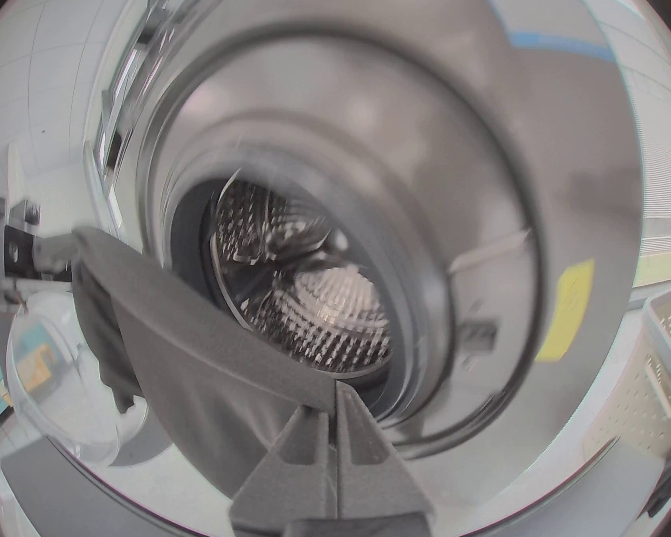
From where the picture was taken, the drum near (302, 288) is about 54.5 centimeters away.
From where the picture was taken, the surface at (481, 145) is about 6.9 centimeters away.
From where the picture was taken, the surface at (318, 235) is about 45.7 centimeters away.
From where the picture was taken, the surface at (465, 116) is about 6.7 centimeters away.
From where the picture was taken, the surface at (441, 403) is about 13.5 centimeters away.
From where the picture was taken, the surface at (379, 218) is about 10.6 centimeters away.
